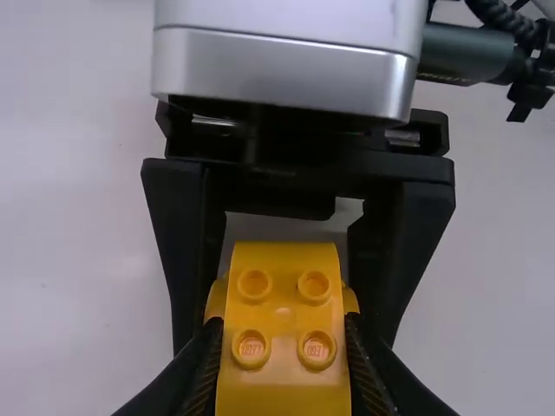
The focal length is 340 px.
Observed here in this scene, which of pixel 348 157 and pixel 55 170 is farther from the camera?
pixel 55 170

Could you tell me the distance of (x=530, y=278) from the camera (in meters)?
0.173

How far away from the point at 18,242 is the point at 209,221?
0.119 m

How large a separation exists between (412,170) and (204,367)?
0.079 metres

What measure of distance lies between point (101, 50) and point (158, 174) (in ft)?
0.758

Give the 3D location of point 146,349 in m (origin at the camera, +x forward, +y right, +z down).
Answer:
(0.140, -0.057, 0.058)

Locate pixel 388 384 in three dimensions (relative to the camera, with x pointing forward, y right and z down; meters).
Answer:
(0.059, 0.018, 0.030)

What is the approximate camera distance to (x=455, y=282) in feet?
0.553

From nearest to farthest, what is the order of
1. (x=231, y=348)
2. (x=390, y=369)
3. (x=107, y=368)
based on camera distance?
(x=390, y=369)
(x=231, y=348)
(x=107, y=368)

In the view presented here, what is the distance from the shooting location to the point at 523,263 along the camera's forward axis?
0.585ft

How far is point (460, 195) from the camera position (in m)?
0.203

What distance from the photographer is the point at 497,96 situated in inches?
10.54

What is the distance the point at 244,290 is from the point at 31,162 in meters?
0.175

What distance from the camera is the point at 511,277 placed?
0.172 m

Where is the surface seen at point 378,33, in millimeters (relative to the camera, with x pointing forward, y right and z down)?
(53, 15, -28)

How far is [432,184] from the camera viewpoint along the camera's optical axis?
0.336 feet

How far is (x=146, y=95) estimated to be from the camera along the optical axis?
0.237 metres

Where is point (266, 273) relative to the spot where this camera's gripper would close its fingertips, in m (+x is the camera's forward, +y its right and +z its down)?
(0.003, -0.006, -0.017)

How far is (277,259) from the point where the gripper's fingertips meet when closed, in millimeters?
22

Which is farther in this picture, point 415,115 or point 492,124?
point 492,124

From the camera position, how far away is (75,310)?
0.147 m

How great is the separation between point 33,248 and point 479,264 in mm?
224

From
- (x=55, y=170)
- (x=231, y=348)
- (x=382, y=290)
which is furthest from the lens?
(x=55, y=170)

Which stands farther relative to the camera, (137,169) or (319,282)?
(137,169)

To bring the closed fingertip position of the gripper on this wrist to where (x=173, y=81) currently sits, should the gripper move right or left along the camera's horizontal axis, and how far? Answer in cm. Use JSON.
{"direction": "left", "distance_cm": 1.8}

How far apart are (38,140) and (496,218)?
0.278 m

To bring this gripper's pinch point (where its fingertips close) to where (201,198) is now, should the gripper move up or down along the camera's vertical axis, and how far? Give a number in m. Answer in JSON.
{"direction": "up", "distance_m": 0.038}
